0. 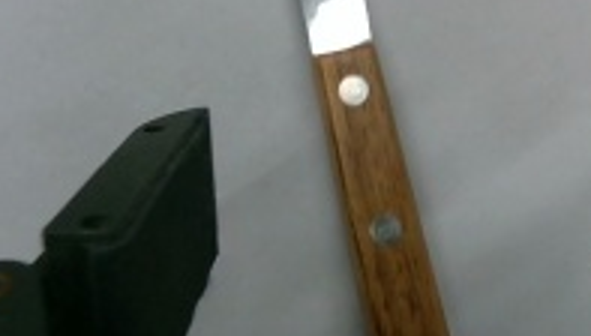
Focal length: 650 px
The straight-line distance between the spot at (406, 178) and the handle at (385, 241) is 0.5 inches.
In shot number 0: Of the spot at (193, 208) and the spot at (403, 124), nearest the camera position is the spot at (193, 208).
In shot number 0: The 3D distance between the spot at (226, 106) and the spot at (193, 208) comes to 1.9 inches.
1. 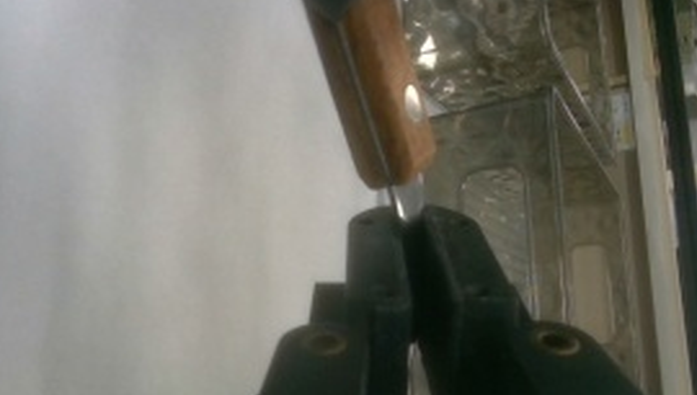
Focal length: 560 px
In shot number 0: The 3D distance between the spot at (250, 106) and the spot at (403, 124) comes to 1.3 inches.
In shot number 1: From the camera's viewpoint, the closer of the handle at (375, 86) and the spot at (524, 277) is the handle at (375, 86).
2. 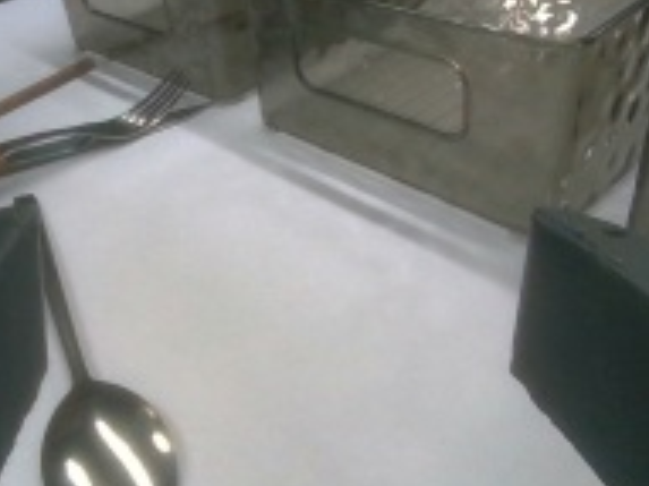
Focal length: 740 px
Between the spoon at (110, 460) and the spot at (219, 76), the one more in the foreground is the spoon at (110, 460).
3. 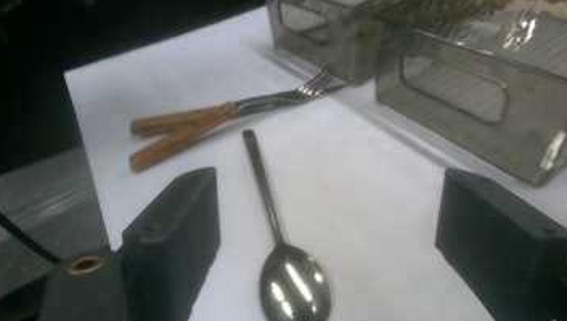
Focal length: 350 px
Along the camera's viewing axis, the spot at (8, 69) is 40.6 inches out.
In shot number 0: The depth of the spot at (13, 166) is 5.4 inches.
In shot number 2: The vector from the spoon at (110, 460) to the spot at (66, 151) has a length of 7.2 inches.
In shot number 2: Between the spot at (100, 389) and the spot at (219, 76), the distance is 7.5 inches.
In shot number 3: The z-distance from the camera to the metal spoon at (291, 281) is 7.6 inches.
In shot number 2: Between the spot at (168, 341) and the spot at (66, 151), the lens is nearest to the spot at (168, 341).
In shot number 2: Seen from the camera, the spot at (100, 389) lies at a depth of 8.9 inches.
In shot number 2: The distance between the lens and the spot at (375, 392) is 9.0 inches.
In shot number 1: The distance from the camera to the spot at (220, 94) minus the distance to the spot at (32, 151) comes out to 2.2 inches.
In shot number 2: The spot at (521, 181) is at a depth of 10.4 inches.
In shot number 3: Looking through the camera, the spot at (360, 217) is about 8.8 inches away.
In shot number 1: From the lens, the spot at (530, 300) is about 9.3 inches away.
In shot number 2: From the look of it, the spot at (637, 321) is 3.3 inches from the camera.
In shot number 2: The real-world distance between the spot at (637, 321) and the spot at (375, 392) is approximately 5.9 inches.
